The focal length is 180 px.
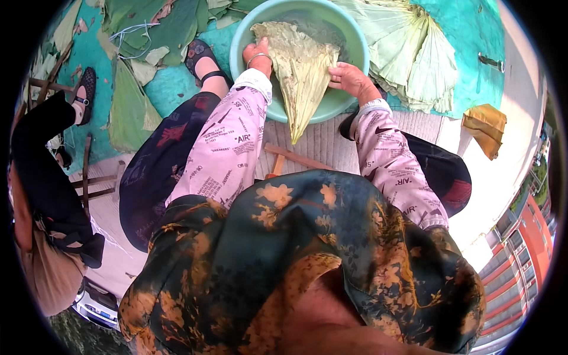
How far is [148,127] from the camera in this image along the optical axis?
1.314 feet

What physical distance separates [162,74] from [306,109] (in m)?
0.438

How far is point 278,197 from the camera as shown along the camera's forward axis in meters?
0.193

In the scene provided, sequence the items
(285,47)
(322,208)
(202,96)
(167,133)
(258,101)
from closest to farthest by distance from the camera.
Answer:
(322,208) < (167,133) < (258,101) < (202,96) < (285,47)

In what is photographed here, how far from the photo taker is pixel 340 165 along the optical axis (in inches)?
27.91

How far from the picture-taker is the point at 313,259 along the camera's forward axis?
0.136m

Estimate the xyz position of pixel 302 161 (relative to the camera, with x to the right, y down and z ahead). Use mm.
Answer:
(61, -53, 641)

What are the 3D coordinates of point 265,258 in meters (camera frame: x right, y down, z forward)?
(-0.018, 0.074, 0.153)

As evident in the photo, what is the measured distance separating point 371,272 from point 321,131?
1.688 ft

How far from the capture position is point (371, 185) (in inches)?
8.45

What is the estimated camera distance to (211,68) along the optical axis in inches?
14.84

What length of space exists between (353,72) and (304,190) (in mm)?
328

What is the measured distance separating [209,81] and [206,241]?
385mm

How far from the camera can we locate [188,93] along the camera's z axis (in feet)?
1.460

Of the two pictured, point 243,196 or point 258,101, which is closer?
point 243,196

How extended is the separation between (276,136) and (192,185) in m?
0.448

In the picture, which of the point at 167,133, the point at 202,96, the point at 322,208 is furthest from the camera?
the point at 202,96

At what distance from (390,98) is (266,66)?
1.539 ft

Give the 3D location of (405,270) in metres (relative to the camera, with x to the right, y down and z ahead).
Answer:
(0.120, 0.093, 0.132)

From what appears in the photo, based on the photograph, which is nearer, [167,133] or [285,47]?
[167,133]

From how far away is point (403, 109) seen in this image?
54.9cm

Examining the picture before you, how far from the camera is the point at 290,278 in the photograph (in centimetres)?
13.1
